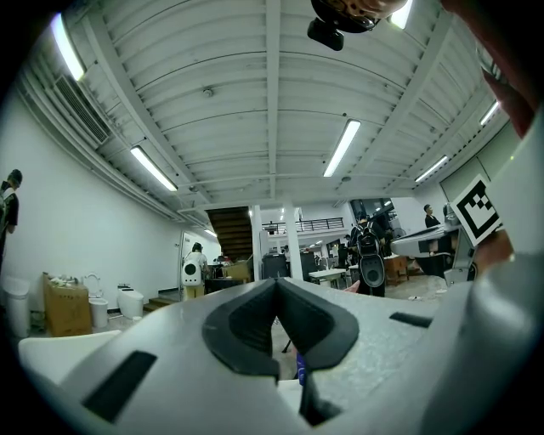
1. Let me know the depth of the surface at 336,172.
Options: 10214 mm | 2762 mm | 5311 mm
2762 mm
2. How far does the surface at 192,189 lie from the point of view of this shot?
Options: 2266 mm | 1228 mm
2266 mm
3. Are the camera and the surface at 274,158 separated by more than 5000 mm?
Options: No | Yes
No
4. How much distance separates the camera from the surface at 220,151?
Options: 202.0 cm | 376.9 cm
202.0 cm
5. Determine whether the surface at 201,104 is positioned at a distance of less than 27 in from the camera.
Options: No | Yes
No
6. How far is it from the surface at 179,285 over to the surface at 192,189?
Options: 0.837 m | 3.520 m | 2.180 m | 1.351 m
3.520 m
